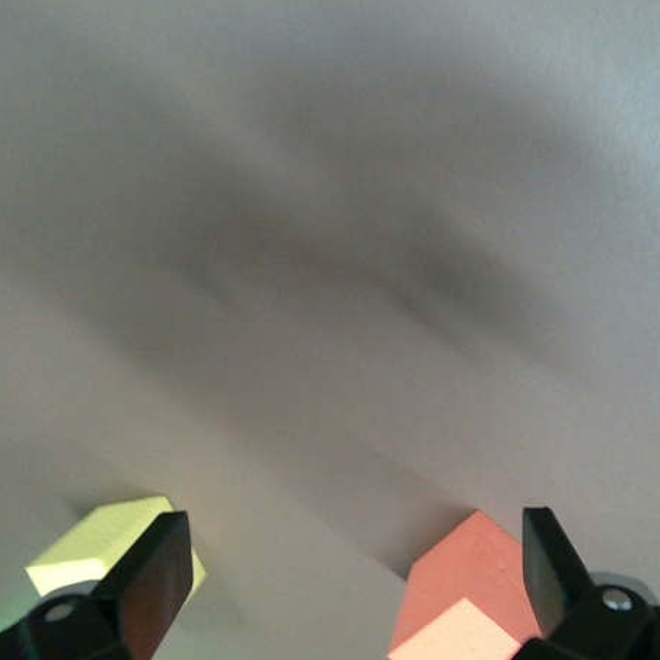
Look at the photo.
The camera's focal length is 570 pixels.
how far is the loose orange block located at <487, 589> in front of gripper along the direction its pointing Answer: Around 0.093 m
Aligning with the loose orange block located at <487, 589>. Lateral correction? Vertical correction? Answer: Right by 0.055 m; down by 0.083 m
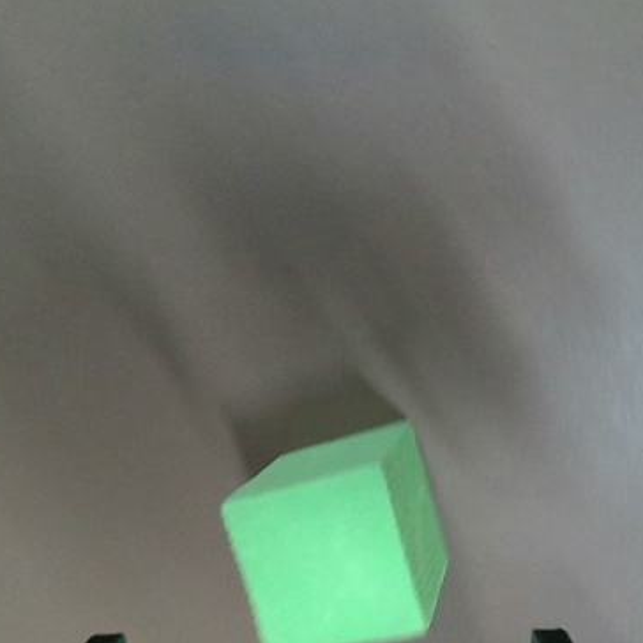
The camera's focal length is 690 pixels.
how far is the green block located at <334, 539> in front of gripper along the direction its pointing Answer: Around 0.061 m
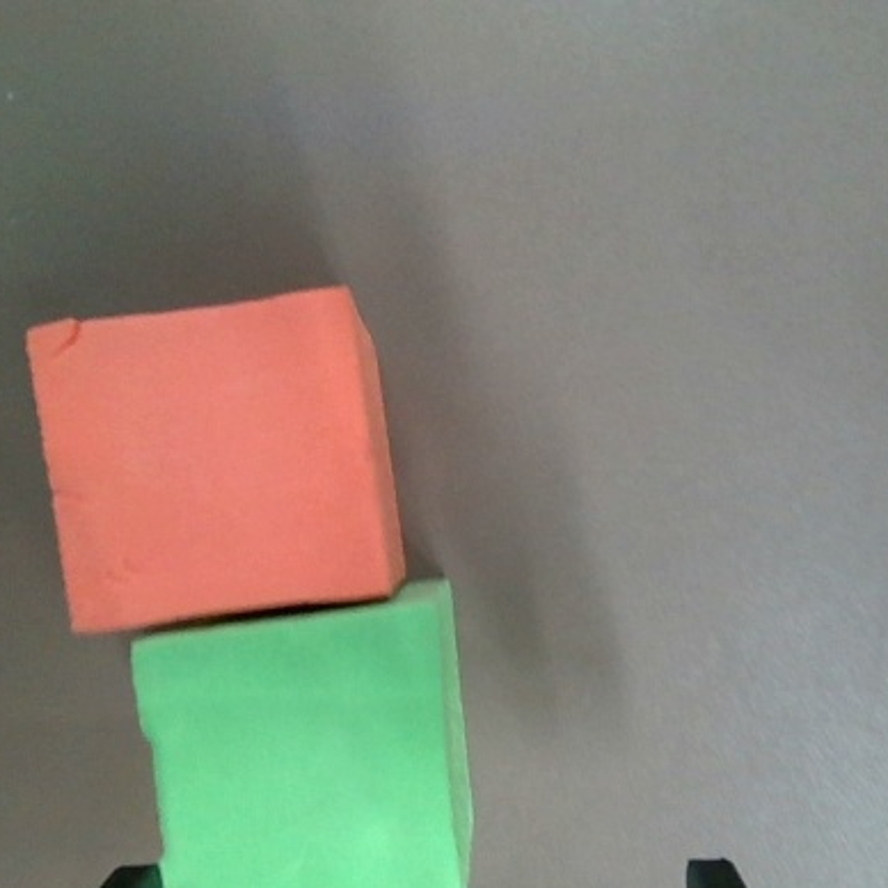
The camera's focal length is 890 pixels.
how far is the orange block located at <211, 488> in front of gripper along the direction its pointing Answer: Around 0.007 m
